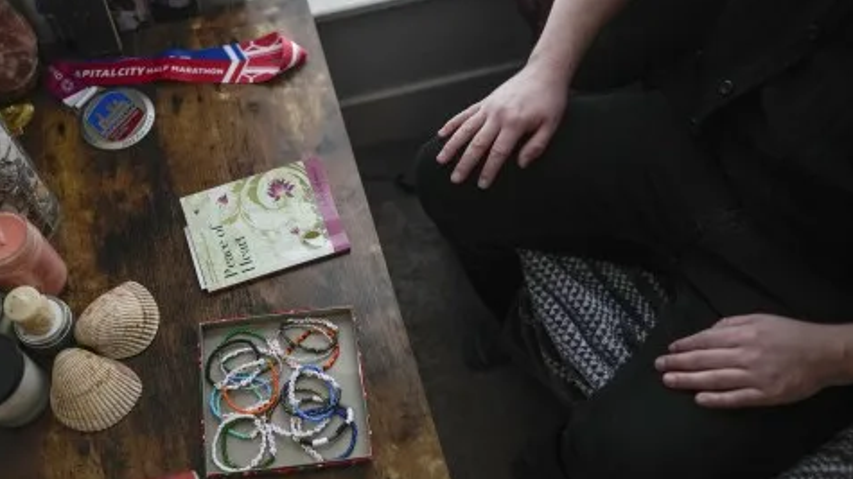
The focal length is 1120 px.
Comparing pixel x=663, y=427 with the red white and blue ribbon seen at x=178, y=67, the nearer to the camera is pixel x=663, y=427.
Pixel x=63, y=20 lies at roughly 1.217 m from the camera.
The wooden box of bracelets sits 1.022 m from the camera.
